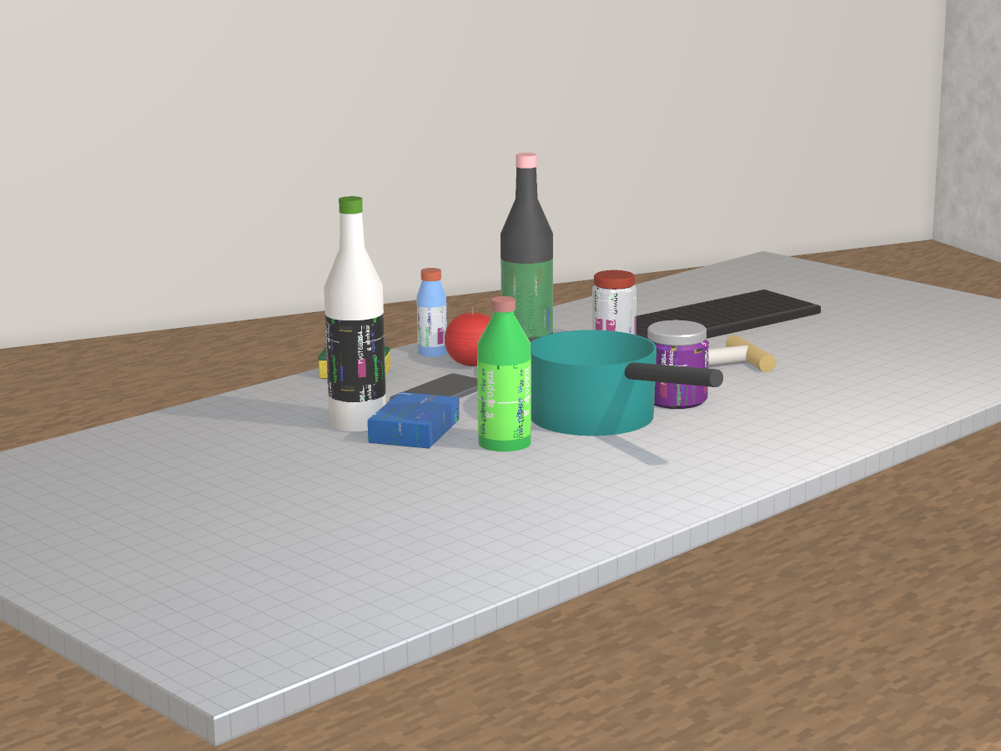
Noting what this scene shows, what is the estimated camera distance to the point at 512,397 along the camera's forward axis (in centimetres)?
234.1

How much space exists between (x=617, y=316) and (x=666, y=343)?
22.5 centimetres

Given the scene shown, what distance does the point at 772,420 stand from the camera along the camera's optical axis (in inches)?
97.12

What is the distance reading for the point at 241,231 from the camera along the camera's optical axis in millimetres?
5655

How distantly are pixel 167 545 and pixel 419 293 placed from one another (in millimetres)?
785

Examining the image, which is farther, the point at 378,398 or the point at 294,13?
the point at 294,13

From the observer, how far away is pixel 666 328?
2521 mm

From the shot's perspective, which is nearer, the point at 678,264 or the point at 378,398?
the point at 378,398

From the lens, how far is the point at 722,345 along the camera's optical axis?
9.222 feet

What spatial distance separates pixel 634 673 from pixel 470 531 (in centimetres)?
137.1

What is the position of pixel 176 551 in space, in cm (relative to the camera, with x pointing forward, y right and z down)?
(205.7, -35.6, 19.3)

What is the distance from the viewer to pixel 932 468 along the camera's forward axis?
4415 mm

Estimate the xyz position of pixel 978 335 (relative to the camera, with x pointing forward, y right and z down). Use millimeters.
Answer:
(2850, 727, -62)

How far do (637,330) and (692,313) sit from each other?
0.430 ft

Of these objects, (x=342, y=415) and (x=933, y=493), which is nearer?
(x=342, y=415)

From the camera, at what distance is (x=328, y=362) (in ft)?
7.997

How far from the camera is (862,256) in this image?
254.00 inches
